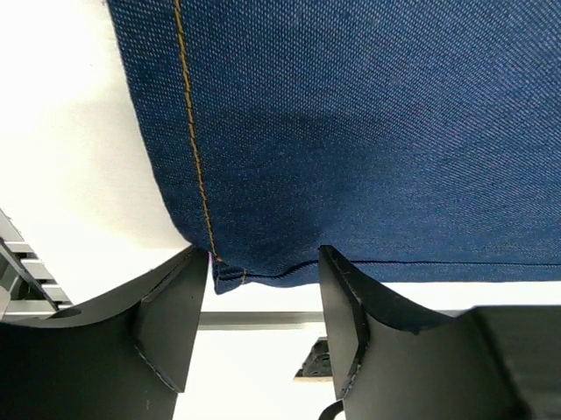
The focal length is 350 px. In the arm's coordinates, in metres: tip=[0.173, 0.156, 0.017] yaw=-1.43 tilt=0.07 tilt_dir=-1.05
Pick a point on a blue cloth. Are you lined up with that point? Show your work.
Blue cloth: pixel (387, 131)
Where the gripper would land: (261, 241)
Error right in the image ≈ 0.043 m
Error up in the image ≈ 0.056 m
Image right, in the arm's axes = (cos(yaw), sin(yaw)) = (cos(-1.43), sin(-1.43)) = (0.140, -0.990)
Image up, in the arm's axes = (-sin(yaw), cos(yaw)) = (0.990, 0.140)
Move = error right × image right + error up × image up = 0.043 × (0.140, -0.990) + 0.056 × (0.990, 0.140) = (0.061, -0.035) m
New position = tip + move = (0.173, 0.156) + (0.061, -0.035) = (0.234, 0.121) m
Length of the move = √(0.061² + (-0.035)²) = 0.070 m
Lined up (within 0.02 m)? 0.070 ≥ 0.02, so no
